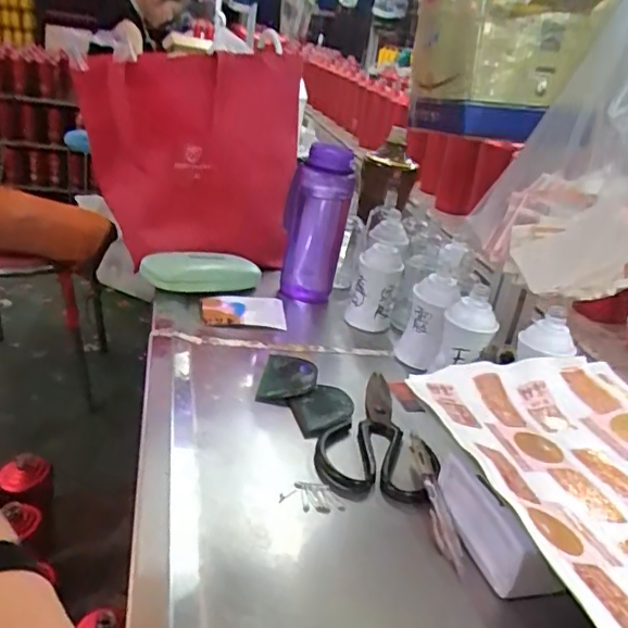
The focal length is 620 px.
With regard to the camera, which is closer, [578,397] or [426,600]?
[426,600]

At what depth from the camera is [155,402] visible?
21.52 inches

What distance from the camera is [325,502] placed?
472 millimetres

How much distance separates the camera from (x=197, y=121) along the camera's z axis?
77.2 cm

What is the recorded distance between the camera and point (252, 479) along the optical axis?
1.586 feet

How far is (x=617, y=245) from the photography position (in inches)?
21.80

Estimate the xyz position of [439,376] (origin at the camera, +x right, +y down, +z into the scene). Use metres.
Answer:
(0.111, 0.055, 0.545)

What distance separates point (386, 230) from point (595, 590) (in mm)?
543

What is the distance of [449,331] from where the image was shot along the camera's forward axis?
2.080 feet

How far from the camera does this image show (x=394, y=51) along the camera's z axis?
2675 millimetres

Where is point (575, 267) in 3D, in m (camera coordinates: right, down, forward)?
(0.243, -0.043, 0.573)

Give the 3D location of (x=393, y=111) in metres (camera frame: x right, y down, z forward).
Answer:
(0.188, -0.478, 1.456)

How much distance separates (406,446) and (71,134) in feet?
6.966

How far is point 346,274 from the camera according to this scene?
0.869 meters

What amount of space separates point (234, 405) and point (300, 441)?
7.6cm

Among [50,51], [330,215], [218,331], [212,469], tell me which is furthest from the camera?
[50,51]

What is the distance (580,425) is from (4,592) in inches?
18.00

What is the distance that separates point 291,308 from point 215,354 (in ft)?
0.584

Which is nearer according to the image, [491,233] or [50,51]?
[491,233]

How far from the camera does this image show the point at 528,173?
21.03 inches

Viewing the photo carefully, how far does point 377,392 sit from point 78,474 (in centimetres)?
128.4

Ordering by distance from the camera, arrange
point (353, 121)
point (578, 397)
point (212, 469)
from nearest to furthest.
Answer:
point (212, 469), point (578, 397), point (353, 121)

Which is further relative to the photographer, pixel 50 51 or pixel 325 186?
pixel 50 51
